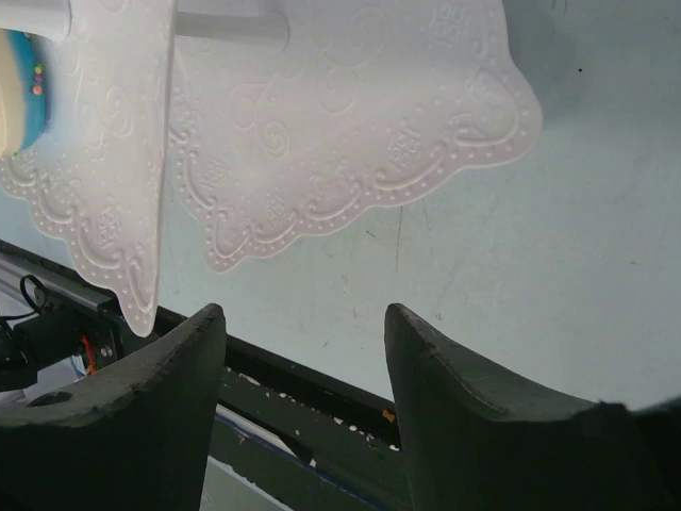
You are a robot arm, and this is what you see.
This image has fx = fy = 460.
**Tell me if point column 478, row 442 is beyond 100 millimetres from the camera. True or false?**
False.

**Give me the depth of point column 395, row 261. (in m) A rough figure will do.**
About 0.28 metres.

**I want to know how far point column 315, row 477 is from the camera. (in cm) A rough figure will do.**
About 38 centimetres.

